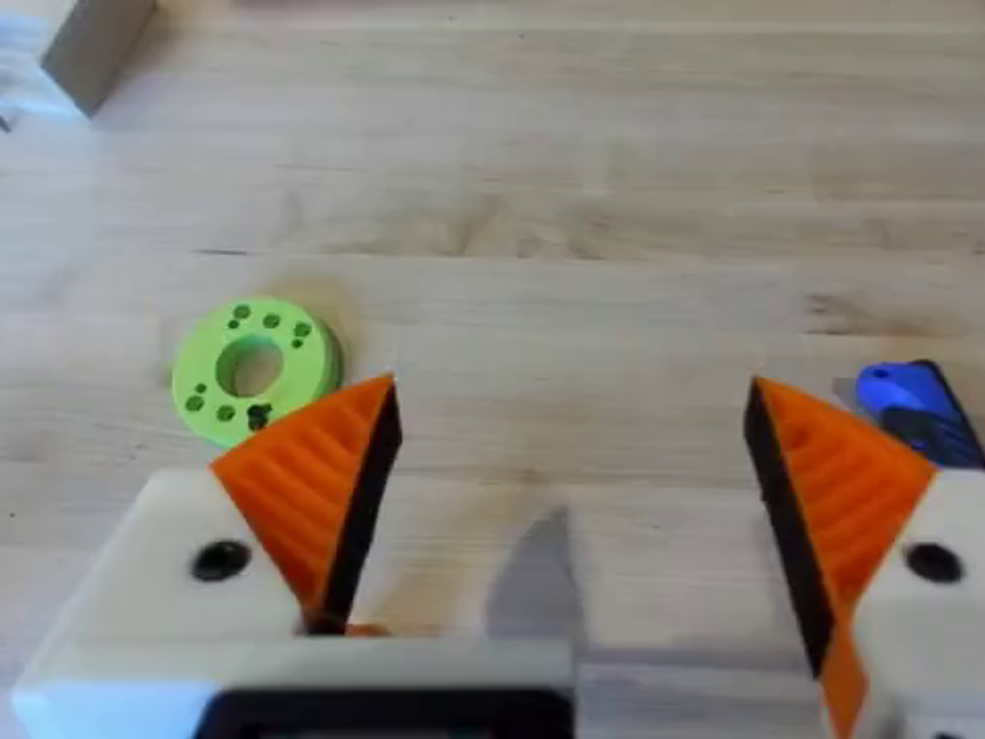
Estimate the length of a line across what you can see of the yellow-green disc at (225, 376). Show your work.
True size: about 9.0 cm
Opposite edges: (174, 406), (321, 323)
Apparent size = sqrt((321 - 174)^2 + (406 - 323)^2) = 169 px
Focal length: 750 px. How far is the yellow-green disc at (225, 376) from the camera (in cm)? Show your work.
Depth = focal length * true size / apparent size = 750 * 9.0 / 169 = 39.9 cm
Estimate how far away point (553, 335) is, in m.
0.44
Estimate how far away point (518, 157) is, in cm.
49.1
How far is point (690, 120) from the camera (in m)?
0.50
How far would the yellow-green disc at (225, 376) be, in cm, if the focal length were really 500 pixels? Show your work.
Depth = focal length * true size / apparent size = 500 * 9.0 / 169 = 26.6 cm
